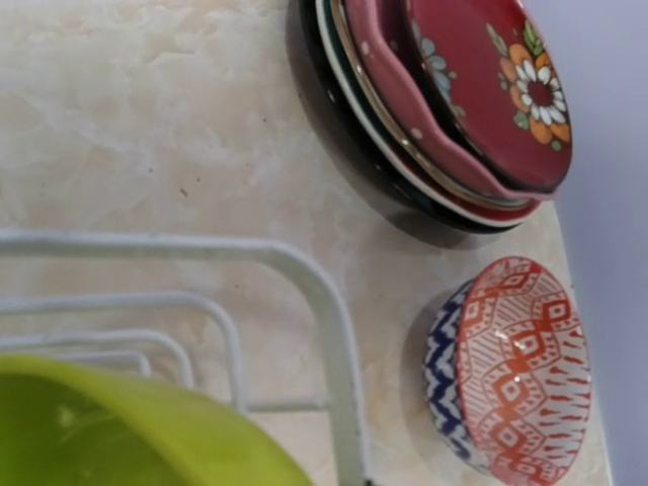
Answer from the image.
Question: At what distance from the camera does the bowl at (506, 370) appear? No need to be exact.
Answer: By my estimate, the bowl at (506, 370) is 12 inches from the camera.

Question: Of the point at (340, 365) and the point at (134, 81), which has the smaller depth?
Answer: Checking the point at (340, 365) against the point at (134, 81), the one with less depth is the point at (340, 365).

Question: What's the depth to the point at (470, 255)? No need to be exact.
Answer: From the lens, the point at (470, 255) is about 13 inches away.

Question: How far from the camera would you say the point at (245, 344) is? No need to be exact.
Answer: The camera is separated from the point at (245, 344) by 9 inches.

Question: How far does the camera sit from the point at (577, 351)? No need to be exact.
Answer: In this image, the depth of the point at (577, 351) is roughly 11 inches.

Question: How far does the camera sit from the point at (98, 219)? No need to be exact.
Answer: The camera is separated from the point at (98, 219) by 8 inches.

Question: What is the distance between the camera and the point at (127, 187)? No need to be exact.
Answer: From where the picture was taken, the point at (127, 187) is about 8 inches away.

